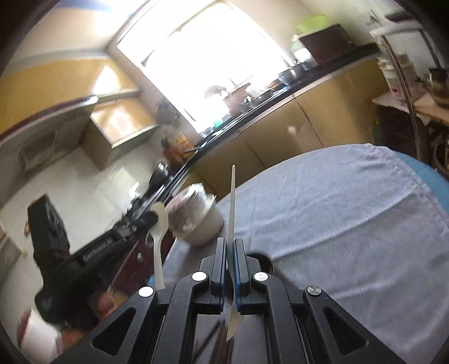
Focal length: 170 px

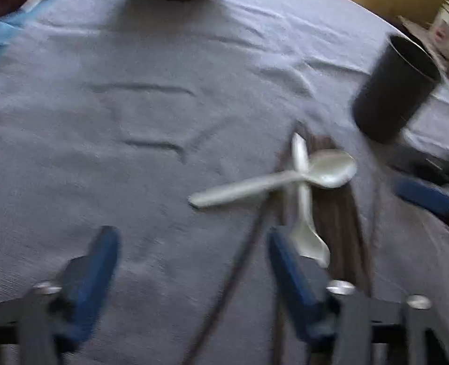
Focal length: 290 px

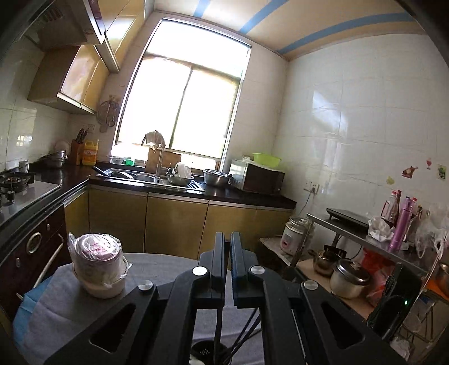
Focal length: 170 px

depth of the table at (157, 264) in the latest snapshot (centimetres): 59.0
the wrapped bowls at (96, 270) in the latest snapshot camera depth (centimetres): 30.7
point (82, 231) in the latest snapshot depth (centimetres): 76.6
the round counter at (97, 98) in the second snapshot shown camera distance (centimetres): 24.1
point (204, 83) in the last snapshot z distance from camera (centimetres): 155.1
